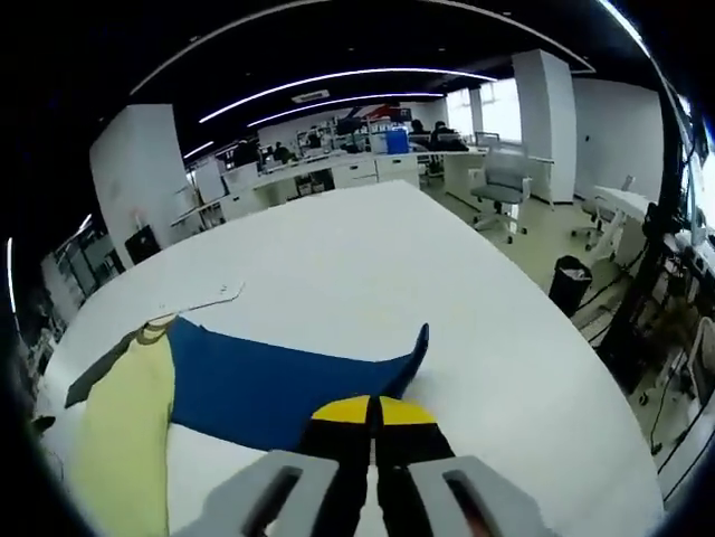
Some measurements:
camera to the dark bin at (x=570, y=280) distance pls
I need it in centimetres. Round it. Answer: 88
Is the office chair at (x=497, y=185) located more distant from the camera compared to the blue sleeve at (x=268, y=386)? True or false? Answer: True
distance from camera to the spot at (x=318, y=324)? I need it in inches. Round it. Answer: 11
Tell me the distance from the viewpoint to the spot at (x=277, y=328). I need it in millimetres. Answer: 276
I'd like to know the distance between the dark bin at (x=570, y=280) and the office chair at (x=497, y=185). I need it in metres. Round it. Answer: 1.43
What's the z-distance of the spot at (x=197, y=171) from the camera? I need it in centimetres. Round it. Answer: 167
